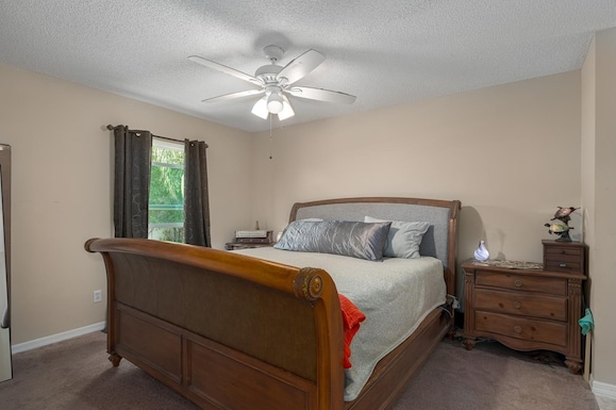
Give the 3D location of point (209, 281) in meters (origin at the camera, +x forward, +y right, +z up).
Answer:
(1.69, -0.54, -0.42)

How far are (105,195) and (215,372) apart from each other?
255cm

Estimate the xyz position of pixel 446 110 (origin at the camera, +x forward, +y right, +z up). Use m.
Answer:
(3.27, 1.50, 1.02)

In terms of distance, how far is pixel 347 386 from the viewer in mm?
1326

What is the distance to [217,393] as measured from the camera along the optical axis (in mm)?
1636

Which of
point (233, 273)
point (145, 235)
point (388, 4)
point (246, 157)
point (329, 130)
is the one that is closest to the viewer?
point (233, 273)

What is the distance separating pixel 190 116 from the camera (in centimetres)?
415

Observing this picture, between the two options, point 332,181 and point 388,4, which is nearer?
point 388,4

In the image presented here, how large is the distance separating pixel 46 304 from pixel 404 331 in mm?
3188

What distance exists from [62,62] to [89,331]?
99.9 inches

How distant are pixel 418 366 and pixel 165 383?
1716 millimetres

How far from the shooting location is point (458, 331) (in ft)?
9.77

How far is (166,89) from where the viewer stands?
10.8 feet

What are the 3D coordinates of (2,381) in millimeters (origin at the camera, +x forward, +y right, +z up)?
(2259, -2186, -1270)

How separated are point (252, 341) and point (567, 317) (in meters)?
2.37

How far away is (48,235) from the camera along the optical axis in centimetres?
294

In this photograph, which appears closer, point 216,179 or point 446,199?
point 446,199

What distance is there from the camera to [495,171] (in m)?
2.98

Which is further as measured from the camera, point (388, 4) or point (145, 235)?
point (145, 235)

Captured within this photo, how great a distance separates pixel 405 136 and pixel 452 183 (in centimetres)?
76

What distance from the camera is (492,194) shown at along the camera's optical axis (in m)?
2.99

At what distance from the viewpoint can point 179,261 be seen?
158 cm

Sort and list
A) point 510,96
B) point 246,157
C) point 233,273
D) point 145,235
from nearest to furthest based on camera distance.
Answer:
point 233,273 → point 510,96 → point 145,235 → point 246,157
